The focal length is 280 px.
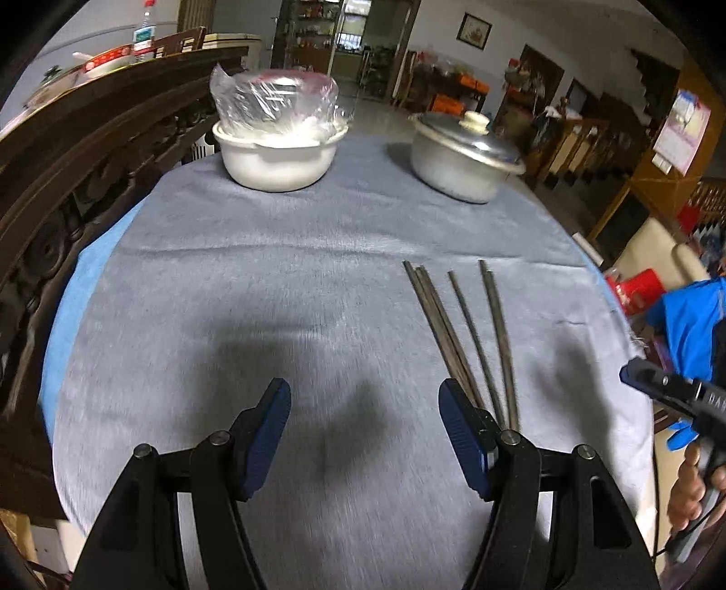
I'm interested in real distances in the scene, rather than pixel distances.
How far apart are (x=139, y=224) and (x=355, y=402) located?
12.67 inches

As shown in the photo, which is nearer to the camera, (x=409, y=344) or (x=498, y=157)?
(x=409, y=344)

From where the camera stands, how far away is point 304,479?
6.15 inches

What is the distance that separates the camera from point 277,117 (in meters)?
0.236

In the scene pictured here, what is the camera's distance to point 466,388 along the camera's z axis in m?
0.220

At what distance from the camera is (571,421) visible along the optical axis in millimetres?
220

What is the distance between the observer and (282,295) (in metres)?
0.237

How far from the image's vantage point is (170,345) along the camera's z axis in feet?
0.603

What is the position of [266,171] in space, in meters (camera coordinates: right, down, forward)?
(-0.115, -0.166, 0.287)

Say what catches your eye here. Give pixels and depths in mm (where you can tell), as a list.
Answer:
- grey tablecloth [218,291]: 224 mm
- lidded metal pot [463,159]: 350 mm
- carved dark wooden sideboard [68,182]

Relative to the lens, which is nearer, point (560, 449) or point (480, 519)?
point (480, 519)

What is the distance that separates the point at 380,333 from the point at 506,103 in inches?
203.26

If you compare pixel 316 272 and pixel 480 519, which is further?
pixel 316 272

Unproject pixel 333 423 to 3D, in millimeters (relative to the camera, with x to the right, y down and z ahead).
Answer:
(-21, 79, 184)

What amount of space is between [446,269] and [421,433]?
18.6 cm

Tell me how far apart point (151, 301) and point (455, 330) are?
0.941ft

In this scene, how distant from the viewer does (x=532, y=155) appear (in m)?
2.341

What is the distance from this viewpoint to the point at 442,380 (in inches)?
8.77
